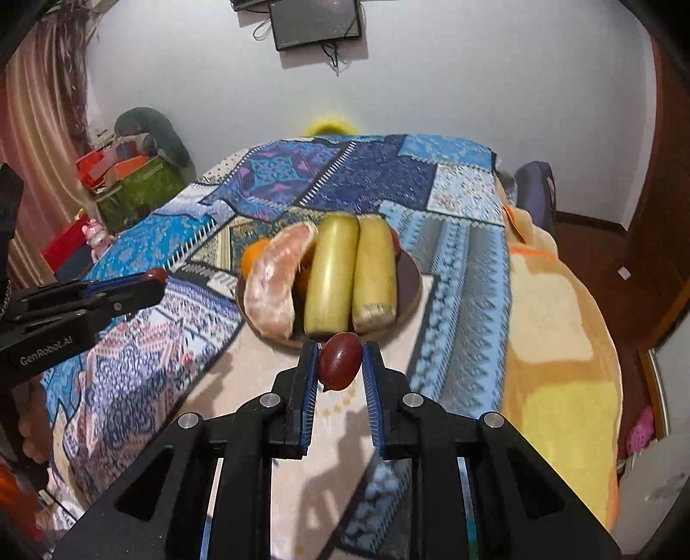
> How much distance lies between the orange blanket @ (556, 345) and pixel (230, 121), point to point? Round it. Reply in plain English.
Roughly 62 inches in a straight line.
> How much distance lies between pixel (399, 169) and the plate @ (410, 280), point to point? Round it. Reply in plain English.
Roughly 10 inches in a straight line.
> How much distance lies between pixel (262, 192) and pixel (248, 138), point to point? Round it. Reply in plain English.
Roughly 42 inches in a straight line.
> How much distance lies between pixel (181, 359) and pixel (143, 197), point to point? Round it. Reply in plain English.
Roughly 55 inches in a straight line.
